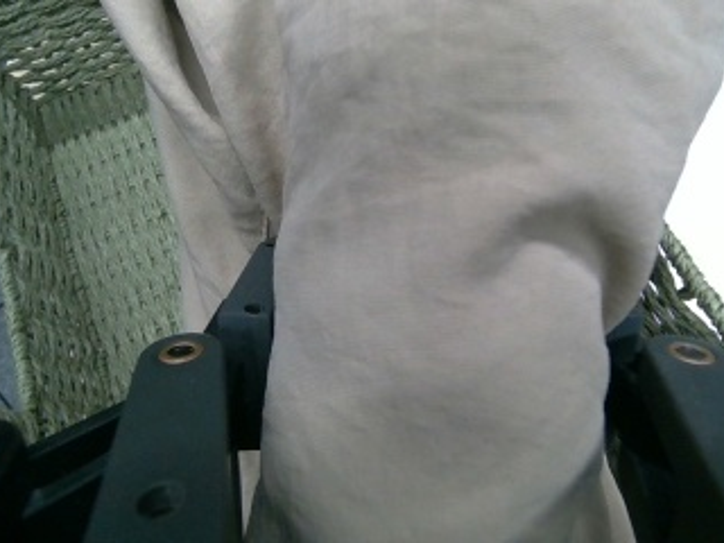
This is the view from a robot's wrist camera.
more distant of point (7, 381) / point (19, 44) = Point (19, 44)
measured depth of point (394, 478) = 0.064 m
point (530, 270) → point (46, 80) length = 0.376 m
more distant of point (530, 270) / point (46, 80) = Point (46, 80)
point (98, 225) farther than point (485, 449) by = 0.253 m
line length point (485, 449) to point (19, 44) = 0.368 m
